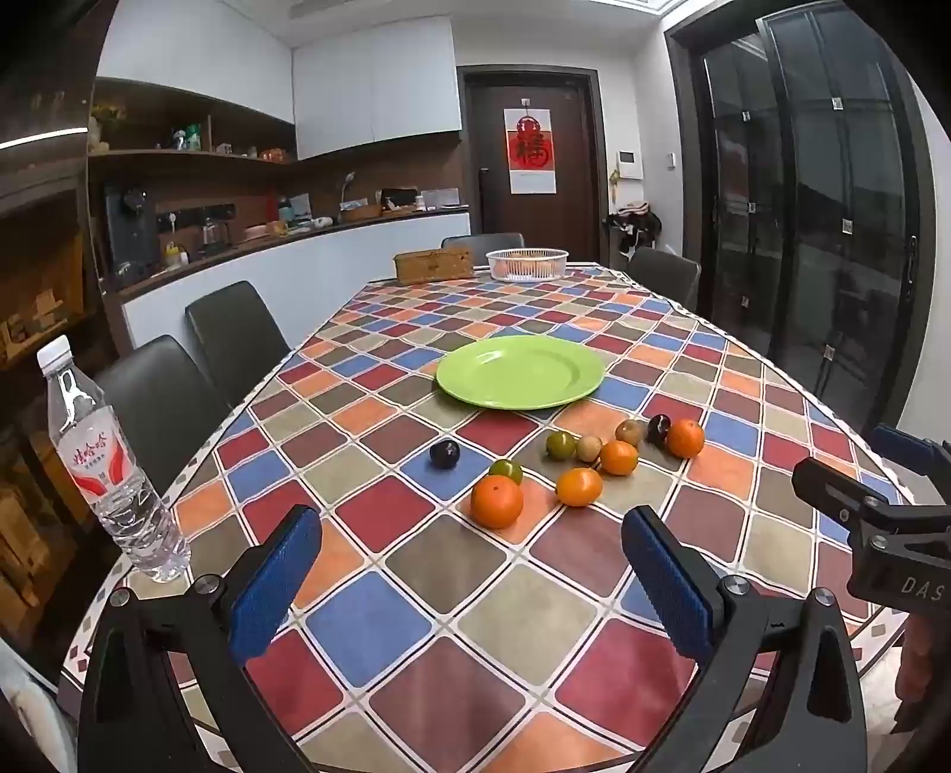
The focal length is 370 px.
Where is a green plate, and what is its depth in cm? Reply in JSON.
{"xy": [510, 371], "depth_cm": 48.9}
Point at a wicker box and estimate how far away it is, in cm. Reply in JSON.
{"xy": [453, 261], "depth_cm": 110.6}
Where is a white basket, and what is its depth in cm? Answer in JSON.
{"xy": [526, 264], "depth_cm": 101.0}
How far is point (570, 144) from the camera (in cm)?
205.7
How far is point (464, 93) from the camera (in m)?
1.651
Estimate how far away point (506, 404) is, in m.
0.392
